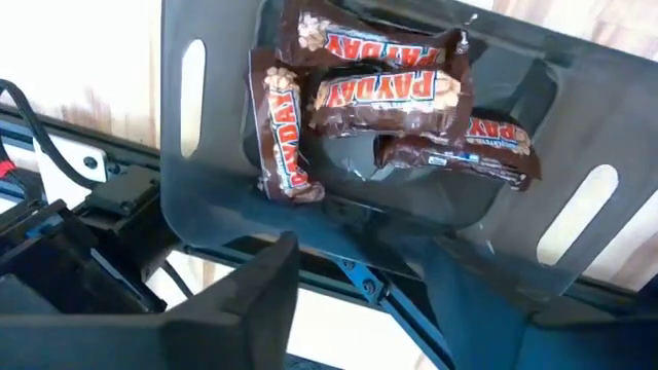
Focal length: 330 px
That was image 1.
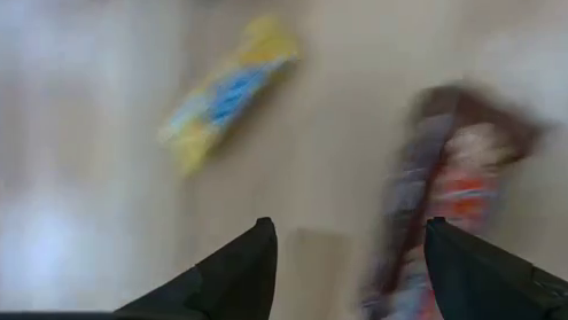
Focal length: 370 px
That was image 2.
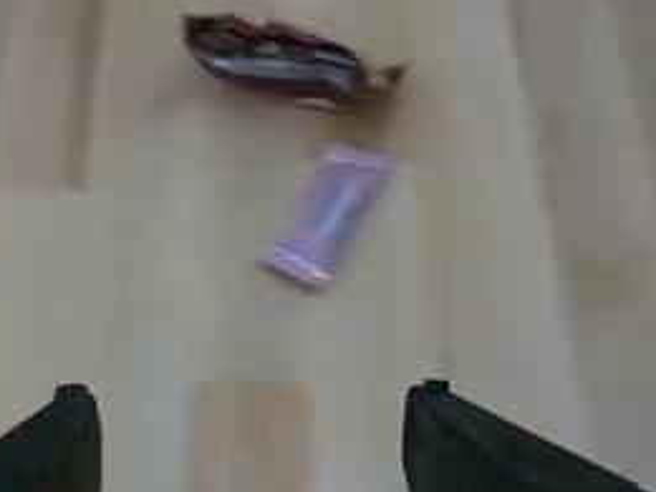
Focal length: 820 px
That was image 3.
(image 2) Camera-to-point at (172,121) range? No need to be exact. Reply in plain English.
That's 6in.

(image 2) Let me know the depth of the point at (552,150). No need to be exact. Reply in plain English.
About 5in.

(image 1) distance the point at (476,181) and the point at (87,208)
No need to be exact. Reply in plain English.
About 9in apart.

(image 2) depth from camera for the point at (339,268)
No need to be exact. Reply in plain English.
About 6in.

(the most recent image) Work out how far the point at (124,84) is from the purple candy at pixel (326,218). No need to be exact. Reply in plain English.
Somewhere around 4in.

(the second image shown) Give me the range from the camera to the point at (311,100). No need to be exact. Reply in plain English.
It's about 6in away.

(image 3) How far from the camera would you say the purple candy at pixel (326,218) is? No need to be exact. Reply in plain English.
12in.

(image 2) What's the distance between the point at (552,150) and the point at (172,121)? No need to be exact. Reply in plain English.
It's about 6in.

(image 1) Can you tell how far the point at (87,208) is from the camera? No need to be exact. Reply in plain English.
It's about 7in away.

